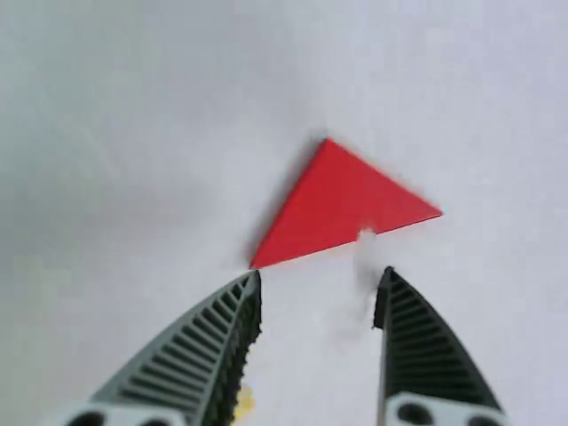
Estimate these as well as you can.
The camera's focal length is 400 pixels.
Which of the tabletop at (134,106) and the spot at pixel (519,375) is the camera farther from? The spot at pixel (519,375) is further away.
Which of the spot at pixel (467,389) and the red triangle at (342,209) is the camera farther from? The red triangle at (342,209) is further away.
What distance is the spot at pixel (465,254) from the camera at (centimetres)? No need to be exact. Maybe 19 centimetres.
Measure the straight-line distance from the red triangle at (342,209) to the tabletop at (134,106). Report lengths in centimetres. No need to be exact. Around 10 centimetres, point to point.
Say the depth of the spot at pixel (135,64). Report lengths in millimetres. 170 millimetres.
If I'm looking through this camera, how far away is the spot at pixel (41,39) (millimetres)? About 167 millimetres.
